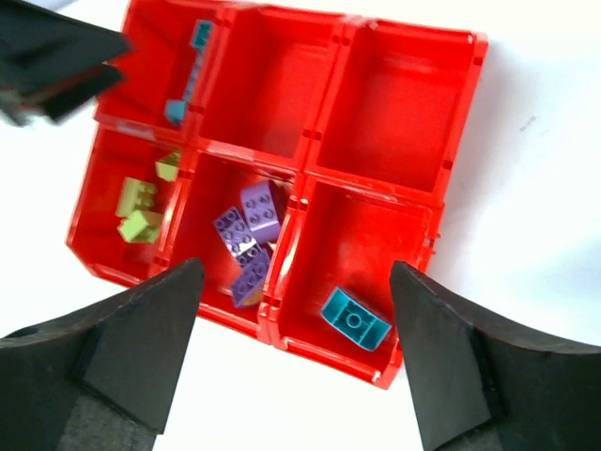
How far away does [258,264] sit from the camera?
388 millimetres

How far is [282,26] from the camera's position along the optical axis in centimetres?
39.7

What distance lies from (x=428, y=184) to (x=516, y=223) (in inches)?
3.58

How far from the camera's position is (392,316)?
0.376 meters

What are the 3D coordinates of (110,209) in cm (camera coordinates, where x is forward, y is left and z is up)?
(42.3, 22.8, 1.7)

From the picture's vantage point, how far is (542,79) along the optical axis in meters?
0.355

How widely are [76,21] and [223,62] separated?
13.4 centimetres

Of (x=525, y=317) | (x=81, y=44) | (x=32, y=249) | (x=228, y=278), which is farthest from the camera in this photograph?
(x=32, y=249)

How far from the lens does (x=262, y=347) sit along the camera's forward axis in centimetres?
41.1

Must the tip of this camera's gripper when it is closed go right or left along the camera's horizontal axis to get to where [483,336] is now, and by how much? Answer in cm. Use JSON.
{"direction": "right", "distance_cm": 4.1}

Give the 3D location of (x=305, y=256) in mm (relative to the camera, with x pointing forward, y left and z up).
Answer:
(352, 2, -31)

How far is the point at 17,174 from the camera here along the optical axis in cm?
51.8

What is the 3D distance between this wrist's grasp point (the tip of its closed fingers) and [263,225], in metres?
0.229

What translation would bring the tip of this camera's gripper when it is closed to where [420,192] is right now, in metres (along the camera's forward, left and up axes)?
(0.149, -0.096, 0.044)

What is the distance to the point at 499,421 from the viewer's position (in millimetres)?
66

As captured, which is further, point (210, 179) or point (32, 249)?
point (32, 249)

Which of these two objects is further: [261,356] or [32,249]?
[32,249]

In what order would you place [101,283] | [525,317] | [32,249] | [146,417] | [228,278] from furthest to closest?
1. [32,249]
2. [101,283]
3. [228,278]
4. [525,317]
5. [146,417]

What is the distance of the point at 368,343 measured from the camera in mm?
347

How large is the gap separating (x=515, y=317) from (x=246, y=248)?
27.6 centimetres

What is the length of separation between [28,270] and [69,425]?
0.548 meters

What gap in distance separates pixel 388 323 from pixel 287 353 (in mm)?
121

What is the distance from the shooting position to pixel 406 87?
0.384 m

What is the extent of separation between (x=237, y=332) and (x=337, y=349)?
10.7cm

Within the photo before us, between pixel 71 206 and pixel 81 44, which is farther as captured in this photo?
pixel 71 206

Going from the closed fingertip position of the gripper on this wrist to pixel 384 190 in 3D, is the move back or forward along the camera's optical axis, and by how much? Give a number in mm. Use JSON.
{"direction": "forward", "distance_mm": 158}

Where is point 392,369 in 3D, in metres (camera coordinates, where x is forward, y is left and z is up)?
(0.325, -0.075, -0.129)
